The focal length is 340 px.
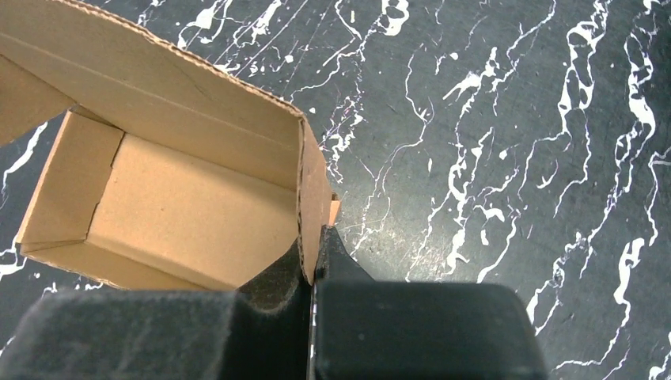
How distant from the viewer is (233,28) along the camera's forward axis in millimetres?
284

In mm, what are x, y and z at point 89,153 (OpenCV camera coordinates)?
(-168, -28, 232)

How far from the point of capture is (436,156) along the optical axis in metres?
0.270

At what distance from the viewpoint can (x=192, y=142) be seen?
201mm

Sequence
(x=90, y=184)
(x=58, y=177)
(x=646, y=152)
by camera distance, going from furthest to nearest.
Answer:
(x=646, y=152) → (x=90, y=184) → (x=58, y=177)

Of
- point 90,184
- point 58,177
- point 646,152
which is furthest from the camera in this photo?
point 646,152

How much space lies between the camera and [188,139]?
196 mm

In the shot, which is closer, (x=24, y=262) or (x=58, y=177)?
(x=58, y=177)

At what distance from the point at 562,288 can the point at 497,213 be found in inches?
2.88

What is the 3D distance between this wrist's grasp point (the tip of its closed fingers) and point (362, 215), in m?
0.117

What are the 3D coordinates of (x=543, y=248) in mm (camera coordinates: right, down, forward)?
(158, 42, 261)

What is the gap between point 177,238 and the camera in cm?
24.9

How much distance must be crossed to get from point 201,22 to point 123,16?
0.066m

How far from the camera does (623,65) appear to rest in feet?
0.925

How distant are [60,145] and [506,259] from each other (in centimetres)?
31.6

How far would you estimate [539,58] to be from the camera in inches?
11.12

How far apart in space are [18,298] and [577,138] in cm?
44.8

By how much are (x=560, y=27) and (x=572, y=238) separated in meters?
0.177

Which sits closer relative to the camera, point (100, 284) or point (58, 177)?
point (58, 177)

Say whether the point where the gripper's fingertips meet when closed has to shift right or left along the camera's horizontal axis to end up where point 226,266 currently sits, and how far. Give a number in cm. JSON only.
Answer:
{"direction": "left", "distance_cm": 7.1}

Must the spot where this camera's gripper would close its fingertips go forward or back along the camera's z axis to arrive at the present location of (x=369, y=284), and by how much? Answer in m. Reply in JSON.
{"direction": "back", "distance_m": 0.116}

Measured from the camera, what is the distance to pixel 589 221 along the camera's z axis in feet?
0.865

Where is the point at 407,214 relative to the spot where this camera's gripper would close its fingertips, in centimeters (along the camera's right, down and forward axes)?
(6.2, -0.1, 11.4)

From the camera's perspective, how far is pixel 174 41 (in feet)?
0.925

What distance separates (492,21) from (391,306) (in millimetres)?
324

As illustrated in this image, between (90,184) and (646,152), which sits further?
(646,152)

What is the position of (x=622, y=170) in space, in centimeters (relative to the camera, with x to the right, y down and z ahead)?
(22.7, -1.8, 26.9)
